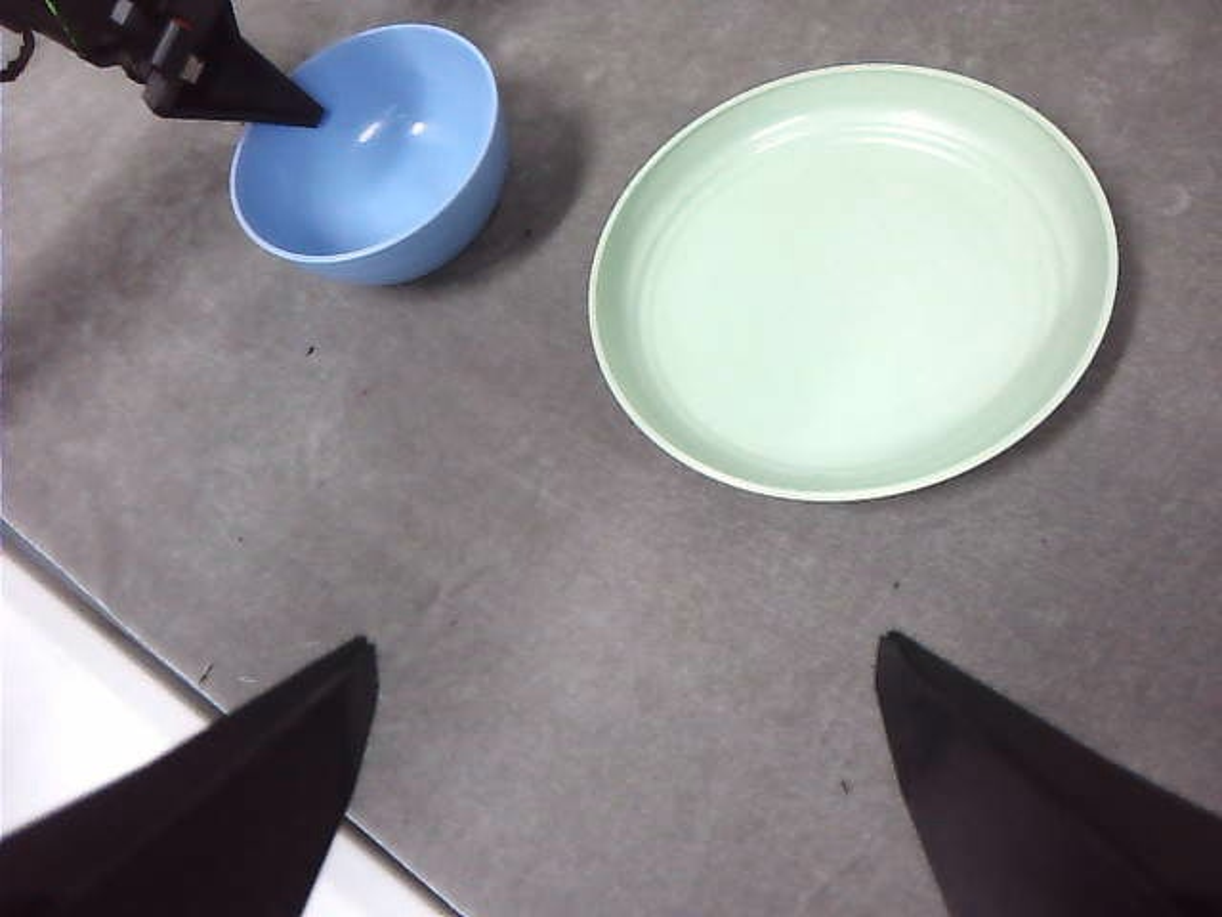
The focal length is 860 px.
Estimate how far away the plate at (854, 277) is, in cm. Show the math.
Physical span ≈ 19.7 cm
Edges: (590, 282), (1116, 282)
Apparent span = 1116 − 590 = 526 px
Depth = focal length × physical span / apparent span = 860 × 19.7 / 526 = 32.2 cm
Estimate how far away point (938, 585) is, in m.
0.304
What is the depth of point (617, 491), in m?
0.352
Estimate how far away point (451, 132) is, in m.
0.441
